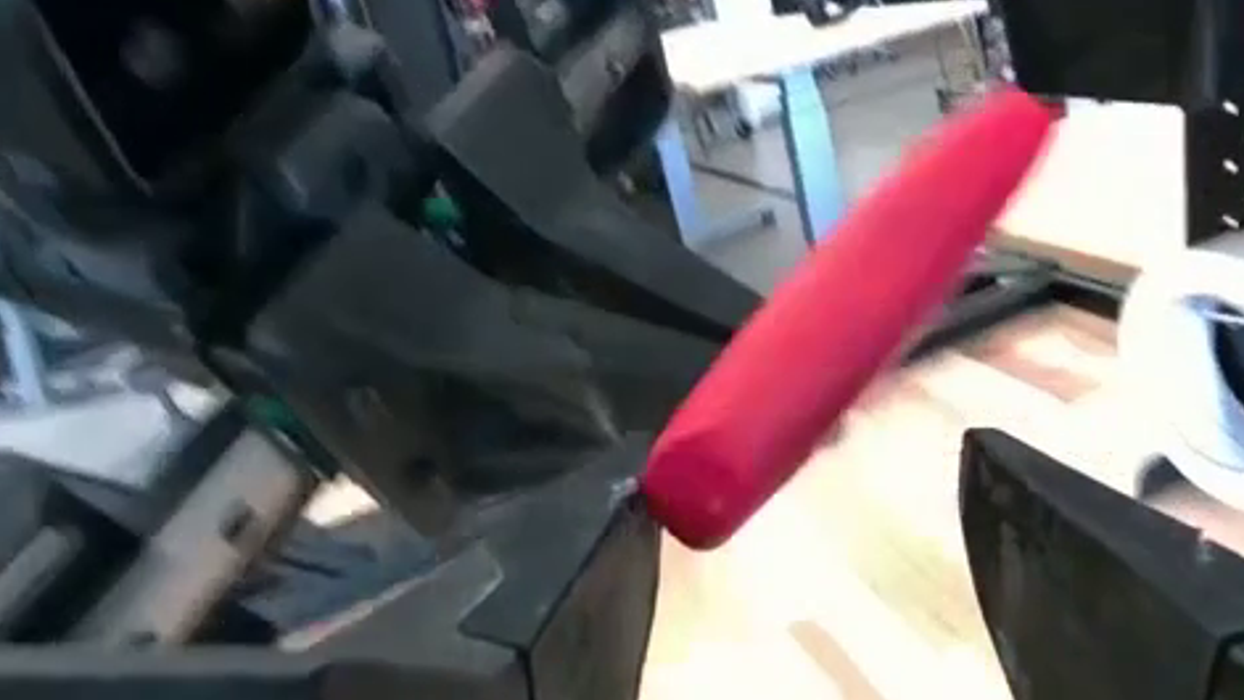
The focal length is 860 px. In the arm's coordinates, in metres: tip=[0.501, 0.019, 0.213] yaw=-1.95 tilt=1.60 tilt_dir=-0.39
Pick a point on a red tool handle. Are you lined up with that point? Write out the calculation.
Red tool handle: pixel (843, 313)
Spot straight below the gripper: below the image
Error right in the image ≈ 0.009 m
Error up in the image ≈ -0.014 m (measured in the arm's xy plane; from this camera angle, the point appears above the landing spot)
Image right, in the arm's axes = (cos(yaw), sin(yaw)) = (cos(-1.95), sin(-1.95)) = (-0.370, -0.929)
Image up, in the arm's axes = (-sin(yaw), cos(yaw)) = (0.929, -0.370)
Move = error right * image right + error up * image up = 0.009 * (-0.370, -0.929) + (-0.014) * (0.929, -0.370) = (-0.016, -0.003) m
New position = tip + move = (0.501, 0.019) + (-0.016, -0.003) = (0.485, 0.016) m
Length of the move = sqrt((-0.016)^2 + (-0.003)^2) = 0.016 m
Lined up (within 0.02 m)? 0.016 < 0.02, so yes
